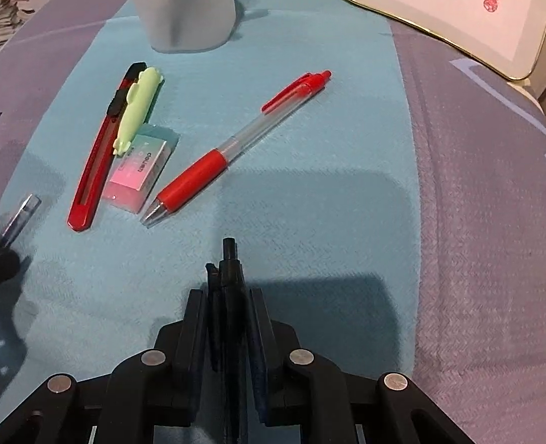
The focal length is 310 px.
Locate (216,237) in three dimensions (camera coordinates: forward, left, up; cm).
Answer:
(13.9, 2.6, -0.7)

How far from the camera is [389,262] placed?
0.447 ft

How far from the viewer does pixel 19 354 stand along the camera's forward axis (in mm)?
110

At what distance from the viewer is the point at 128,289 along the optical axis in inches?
5.05

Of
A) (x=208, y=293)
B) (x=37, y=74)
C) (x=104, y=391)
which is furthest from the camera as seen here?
(x=37, y=74)

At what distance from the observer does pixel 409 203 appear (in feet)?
0.485

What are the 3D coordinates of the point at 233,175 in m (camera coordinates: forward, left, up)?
(0.152, 0.019, 0.023)

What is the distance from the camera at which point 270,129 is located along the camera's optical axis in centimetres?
16.3

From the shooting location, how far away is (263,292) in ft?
0.427

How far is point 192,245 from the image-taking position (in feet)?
0.452

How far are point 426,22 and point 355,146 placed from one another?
16.0cm

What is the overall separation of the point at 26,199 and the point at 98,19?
0.202 metres

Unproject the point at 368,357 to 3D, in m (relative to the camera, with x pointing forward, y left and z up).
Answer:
(0.119, -0.042, -0.057)

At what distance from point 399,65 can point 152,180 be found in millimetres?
183

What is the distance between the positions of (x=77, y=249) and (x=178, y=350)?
0.305 feet

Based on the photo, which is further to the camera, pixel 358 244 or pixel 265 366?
pixel 358 244

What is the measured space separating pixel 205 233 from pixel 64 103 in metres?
0.153

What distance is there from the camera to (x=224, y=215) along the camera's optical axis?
0.144m

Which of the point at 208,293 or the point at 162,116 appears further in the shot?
the point at 162,116

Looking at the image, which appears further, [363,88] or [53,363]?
[363,88]

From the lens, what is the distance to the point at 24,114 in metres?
0.174

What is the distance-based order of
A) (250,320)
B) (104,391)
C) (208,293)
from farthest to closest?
(208,293), (250,320), (104,391)

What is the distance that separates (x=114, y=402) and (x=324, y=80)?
18.4 cm
